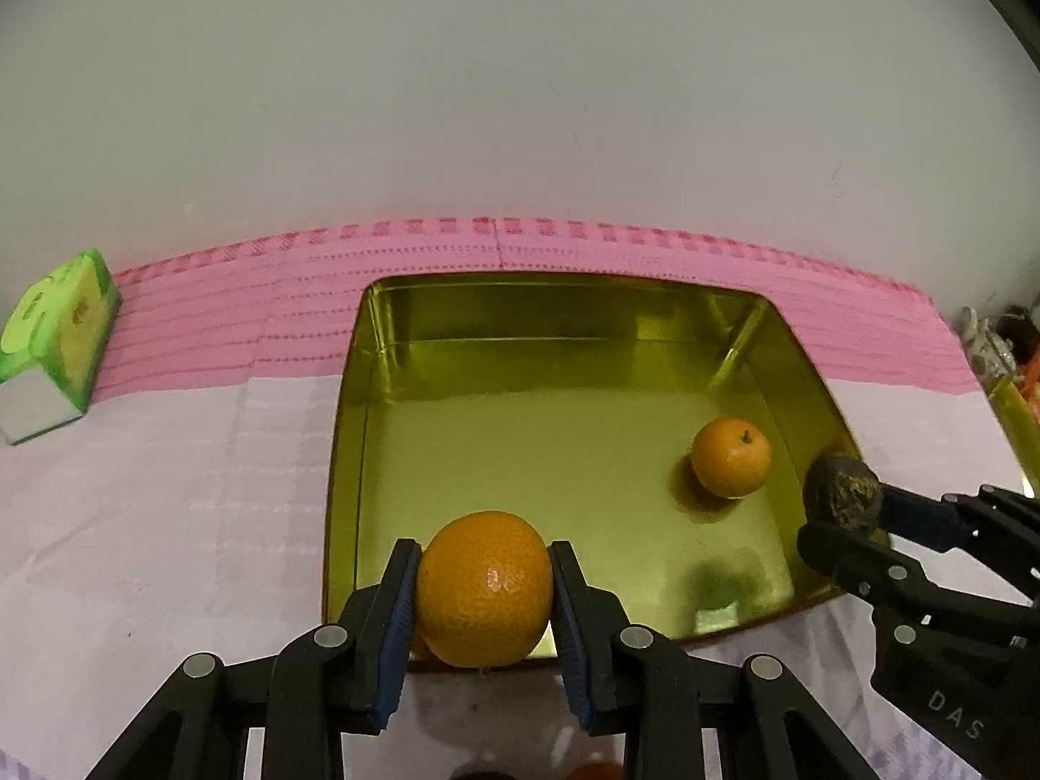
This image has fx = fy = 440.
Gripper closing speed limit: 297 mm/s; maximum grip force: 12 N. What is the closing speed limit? 297 mm/s
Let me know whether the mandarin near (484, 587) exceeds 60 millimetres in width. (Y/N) N.
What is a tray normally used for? It is used to hold or carry things.
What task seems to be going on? Grippers seem to be moving items into or out of a gold tray.
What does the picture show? Two black grippers hold a large orange fruit and a small dark object near a shiny gold tray with a small orange fruit inside, on a pink and white cloth.
